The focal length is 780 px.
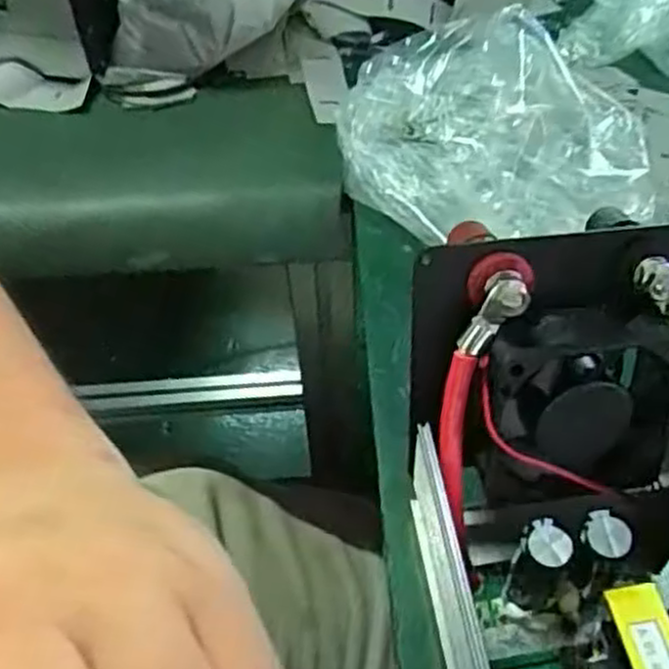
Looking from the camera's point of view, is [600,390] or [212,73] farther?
[212,73]

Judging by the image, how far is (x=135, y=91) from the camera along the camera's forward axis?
456 mm

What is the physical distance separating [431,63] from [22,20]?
230 millimetres

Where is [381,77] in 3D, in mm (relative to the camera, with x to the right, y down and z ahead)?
(27, -143, 432)

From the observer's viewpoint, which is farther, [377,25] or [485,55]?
[377,25]

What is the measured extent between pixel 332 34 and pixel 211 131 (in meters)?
0.111

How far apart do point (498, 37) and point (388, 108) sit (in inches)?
2.71

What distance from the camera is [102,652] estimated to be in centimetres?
13.5

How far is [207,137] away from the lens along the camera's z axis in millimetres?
436

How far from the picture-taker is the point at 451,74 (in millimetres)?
436

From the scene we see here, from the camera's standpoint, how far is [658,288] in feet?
0.754

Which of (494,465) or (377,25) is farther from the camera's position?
(377,25)

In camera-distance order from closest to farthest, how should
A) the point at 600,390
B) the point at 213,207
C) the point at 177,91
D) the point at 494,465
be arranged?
the point at 600,390 < the point at 494,465 < the point at 213,207 < the point at 177,91

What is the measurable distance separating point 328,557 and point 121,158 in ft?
0.886

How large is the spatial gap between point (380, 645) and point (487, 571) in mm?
254

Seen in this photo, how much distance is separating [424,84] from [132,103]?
168 mm

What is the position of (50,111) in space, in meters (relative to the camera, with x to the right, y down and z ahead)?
(-0.162, -0.127, 0.453)

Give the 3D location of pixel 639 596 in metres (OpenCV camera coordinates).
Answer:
(0.084, 0.072, 0.213)

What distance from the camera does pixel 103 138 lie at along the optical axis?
0.443m

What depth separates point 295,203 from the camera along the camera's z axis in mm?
405

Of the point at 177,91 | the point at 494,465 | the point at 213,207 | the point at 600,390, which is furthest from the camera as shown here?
the point at 177,91

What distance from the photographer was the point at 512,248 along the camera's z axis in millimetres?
227

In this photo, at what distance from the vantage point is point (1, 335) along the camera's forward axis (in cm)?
23.8
